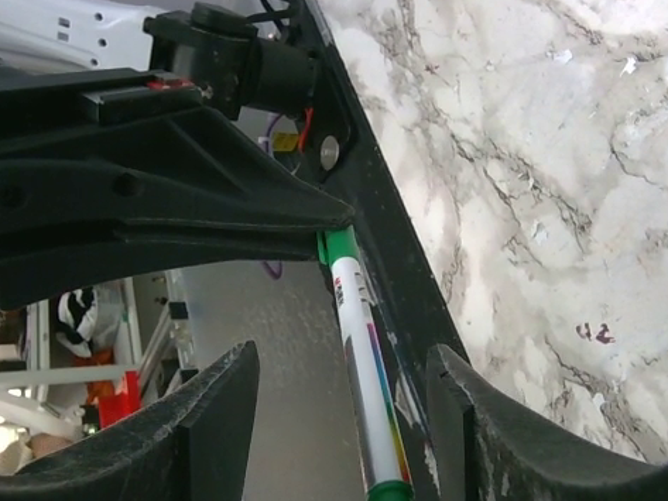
the surface at <167, 340> depth (from camera)	908 millimetres
camera range to the surface at <235, 88>	469 millimetres
the surface at <531, 28> camera depth	319 millimetres
